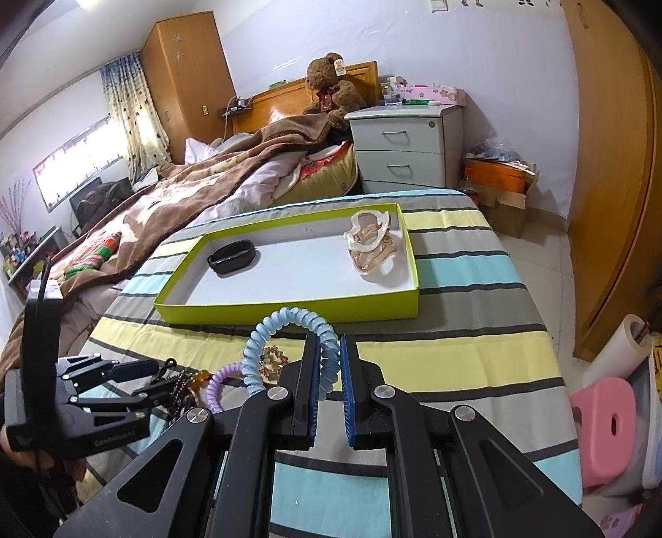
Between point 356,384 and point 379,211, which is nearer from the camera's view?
point 356,384

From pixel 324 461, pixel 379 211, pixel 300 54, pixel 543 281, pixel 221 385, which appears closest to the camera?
pixel 324 461

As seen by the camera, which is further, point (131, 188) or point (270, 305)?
point (131, 188)

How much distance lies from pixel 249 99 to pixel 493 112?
5.762 feet

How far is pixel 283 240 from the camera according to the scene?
0.344 meters

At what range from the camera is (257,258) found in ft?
1.068

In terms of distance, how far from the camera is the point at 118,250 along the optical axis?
0.668 metres

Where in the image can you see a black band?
(232, 257)

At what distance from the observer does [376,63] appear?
104.5 cm

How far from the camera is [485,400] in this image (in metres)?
0.136

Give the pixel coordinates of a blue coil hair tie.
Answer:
(283, 331)

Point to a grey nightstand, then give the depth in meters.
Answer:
(405, 145), 0.887 meters

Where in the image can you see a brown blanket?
(169, 196)

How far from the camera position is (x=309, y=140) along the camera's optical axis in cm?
105.9

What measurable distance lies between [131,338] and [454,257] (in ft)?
1.323

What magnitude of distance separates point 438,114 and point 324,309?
2.817 feet

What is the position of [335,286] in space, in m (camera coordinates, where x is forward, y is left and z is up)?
(0.256, -0.004, -0.017)

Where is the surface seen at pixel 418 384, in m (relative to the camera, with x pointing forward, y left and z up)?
(0.161, -0.061, -0.079)

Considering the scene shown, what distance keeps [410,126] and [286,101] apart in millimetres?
1155

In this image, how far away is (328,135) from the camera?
42.82 inches

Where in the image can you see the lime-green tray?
(231, 313)

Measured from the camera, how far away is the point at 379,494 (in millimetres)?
107

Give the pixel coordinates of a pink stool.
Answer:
(604, 420)
